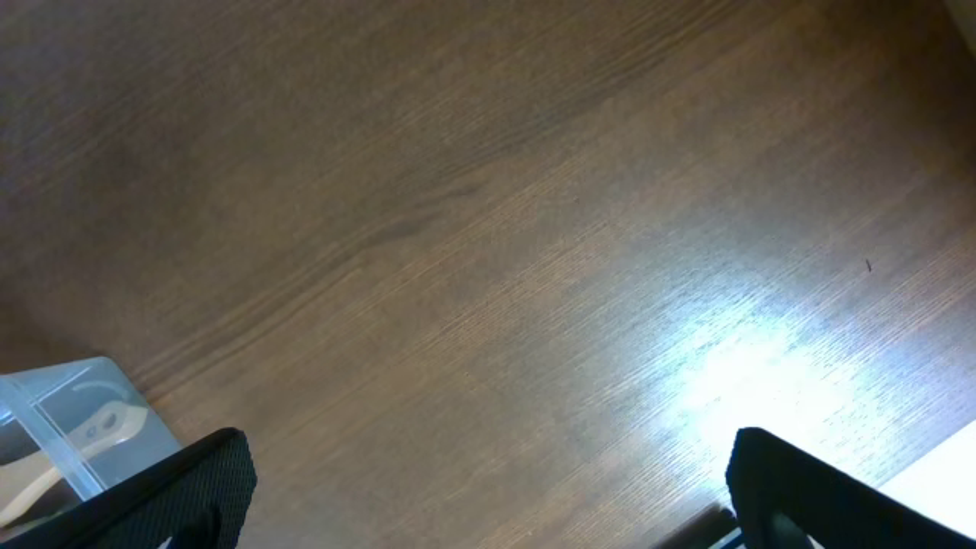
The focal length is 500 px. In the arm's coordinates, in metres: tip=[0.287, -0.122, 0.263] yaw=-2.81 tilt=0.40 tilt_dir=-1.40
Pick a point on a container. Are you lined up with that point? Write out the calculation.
Container: at (86, 435)
Spot straight below the gripper: (460, 306)
Offset right in the image ≈ -0.218 m
Offset up in the image ≈ -0.068 m
Image right, in the arm's axes = (cos(yaw), sin(yaw)) = (cos(-2.81), sin(-2.81)) = (-0.946, -0.326)
Image up, in the arm's axes = (-sin(yaw), cos(yaw)) = (0.326, -0.946)
Move = offset right × image right + offset up × image up = -0.218 × (-0.946, -0.326) + (-0.068) × (0.326, -0.946) = (0.184, 0.135) m
Target = tip + move = (0.287, -0.122) + (0.184, 0.135) = (0.471, 0.013) m
Distance to move = √(0.184² + 0.135²) = 0.228 m
Lined up (within 0.02 m)? 0.228 ≥ 0.02, so no
